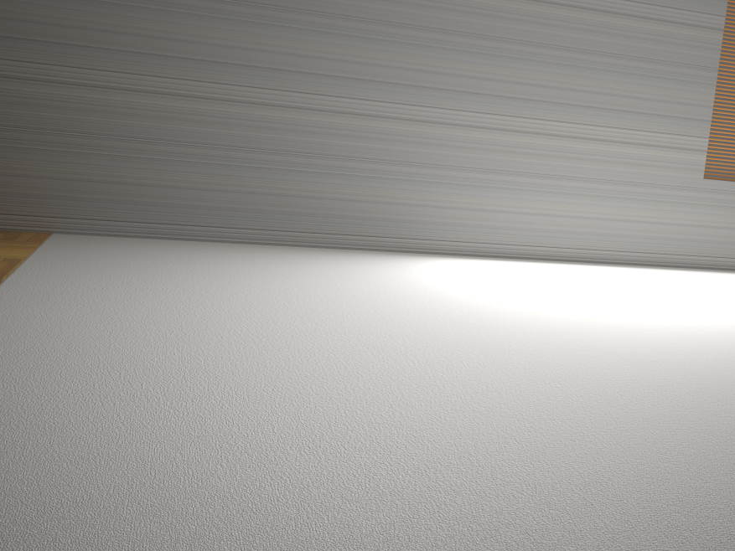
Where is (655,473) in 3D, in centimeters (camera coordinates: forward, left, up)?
(179, -68, -46)

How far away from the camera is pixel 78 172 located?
4261 millimetres

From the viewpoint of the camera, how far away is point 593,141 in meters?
5.07

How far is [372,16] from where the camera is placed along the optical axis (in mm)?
4507

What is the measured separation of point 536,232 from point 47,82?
323cm

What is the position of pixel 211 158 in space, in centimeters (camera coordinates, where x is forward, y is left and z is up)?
(444, 94, 71)

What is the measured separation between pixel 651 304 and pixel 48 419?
10.2ft

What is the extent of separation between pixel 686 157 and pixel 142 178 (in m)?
3.77

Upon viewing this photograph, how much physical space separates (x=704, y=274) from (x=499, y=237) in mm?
1511

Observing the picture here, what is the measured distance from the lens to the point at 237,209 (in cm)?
454

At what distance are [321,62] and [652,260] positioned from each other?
2.79m

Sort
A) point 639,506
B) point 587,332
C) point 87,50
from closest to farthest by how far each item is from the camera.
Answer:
1. point 639,506
2. point 587,332
3. point 87,50

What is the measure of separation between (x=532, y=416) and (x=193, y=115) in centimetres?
303

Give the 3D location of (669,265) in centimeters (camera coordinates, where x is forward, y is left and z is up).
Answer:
(542, -220, 7)

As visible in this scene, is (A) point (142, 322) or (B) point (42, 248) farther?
(B) point (42, 248)

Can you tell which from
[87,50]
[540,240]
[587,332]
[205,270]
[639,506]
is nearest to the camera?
[639,506]

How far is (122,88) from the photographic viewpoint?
422 cm

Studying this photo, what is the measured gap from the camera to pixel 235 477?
1560 millimetres

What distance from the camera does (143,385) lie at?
6.65 feet

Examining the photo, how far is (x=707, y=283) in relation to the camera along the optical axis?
4.82 meters

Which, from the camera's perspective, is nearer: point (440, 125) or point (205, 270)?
point (205, 270)

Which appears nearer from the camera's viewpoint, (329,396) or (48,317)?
(329,396)

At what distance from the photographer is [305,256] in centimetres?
435
